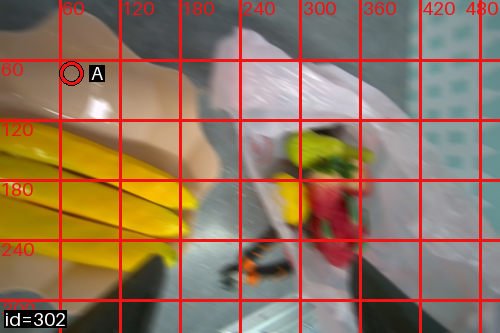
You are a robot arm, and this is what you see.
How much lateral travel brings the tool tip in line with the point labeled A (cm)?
18.6 centimeters left
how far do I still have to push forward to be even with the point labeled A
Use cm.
Approx. 15.0 centimeters
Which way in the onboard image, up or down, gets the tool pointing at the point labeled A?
Up
